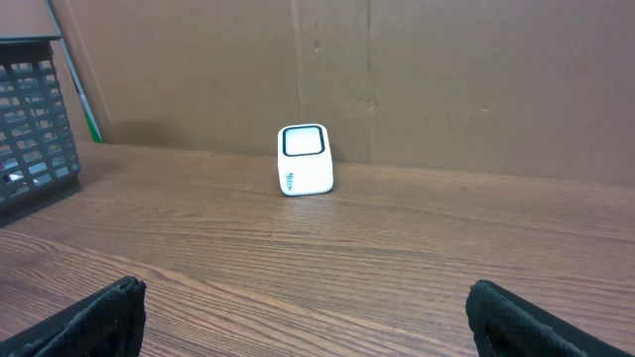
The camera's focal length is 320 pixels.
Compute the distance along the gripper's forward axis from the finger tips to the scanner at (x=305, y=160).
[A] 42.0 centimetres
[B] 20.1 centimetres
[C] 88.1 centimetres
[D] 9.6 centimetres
A
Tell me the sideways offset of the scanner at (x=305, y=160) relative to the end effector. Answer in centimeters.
1.9 centimetres to the left.
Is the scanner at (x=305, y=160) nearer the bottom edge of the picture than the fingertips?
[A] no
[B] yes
A
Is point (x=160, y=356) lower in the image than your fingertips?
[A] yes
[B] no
A
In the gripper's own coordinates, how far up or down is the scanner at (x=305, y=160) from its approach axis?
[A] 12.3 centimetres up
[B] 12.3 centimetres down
B
